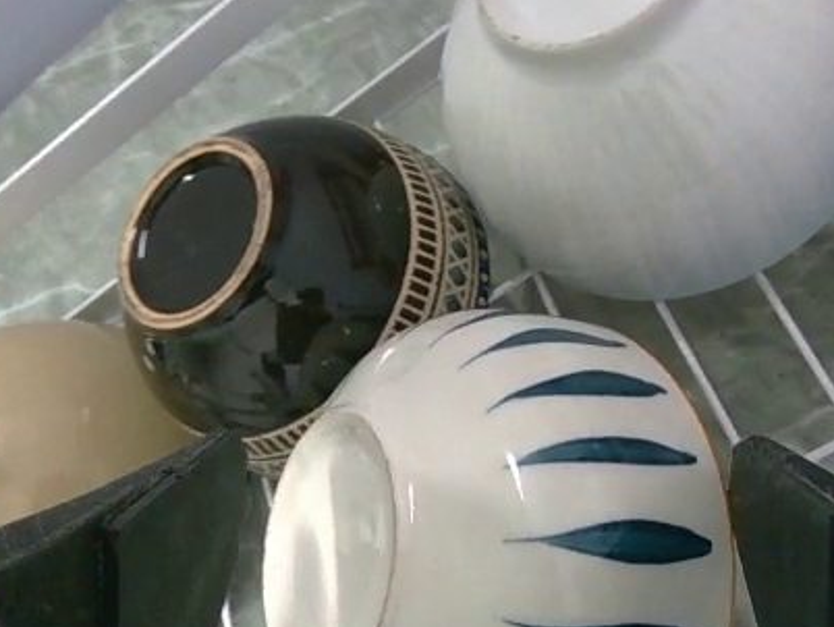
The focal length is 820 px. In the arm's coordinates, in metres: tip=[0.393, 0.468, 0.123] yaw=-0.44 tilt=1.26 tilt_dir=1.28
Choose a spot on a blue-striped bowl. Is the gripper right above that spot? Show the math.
Blue-striped bowl: pixel (525, 586)
Going straight down, the gripper lands at: (502, 443)
Error right in the picture ≈ 0.008 m
Error up in the picture ≈ -0.026 m
Picture right, in the arm's axes = (cos(yaw), sin(yaw)) = (cos(-0.44), sin(-0.44)) = (0.905, -0.426)
Picture up, in the arm's axes = (-sin(yaw), cos(yaw)) = (0.426, 0.905)
Move = error right · picture right + error up · picture up = 0.008 · (0.905, -0.426) + (-0.026) · (0.426, 0.905) = (-0.004, -0.027) m
Target = tip + move = (0.393, 0.468) + (-0.004, -0.027) = (0.389, 0.441) m
Length of the move = √((-0.004)² + (-0.027)²) = 0.027 m
Lined up (within 0.02 m)? 0.027 ≥ 0.02, so no
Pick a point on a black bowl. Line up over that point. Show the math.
Black bowl: pixel (287, 275)
Going straight down, the gripper lands at: (502, 443)
Error right in the picture ≈ -0.060 m
Error up in the picture ≈ 0.048 m
Picture right, in the arm's axes = (cos(yaw), sin(yaw)) = (cos(-0.44), sin(-0.44)) = (0.905, -0.426)
Picture up, in the arm's axes = (-sin(yaw), cos(yaw)) = (0.426, 0.905)
Move = error right · picture right + error up · picture up = -0.060 · (0.905, -0.426) + 0.048 · (0.426, 0.905) = (-0.034, 0.069) m
Target = tip + move = (0.393, 0.468) + (-0.034, 0.069) = (0.359, 0.537) m
Length of the move = √((-0.034)² + 0.069²) = 0.077 m
Lined up already (within 0.02 m)? 0.077 ≥ 0.02, so no
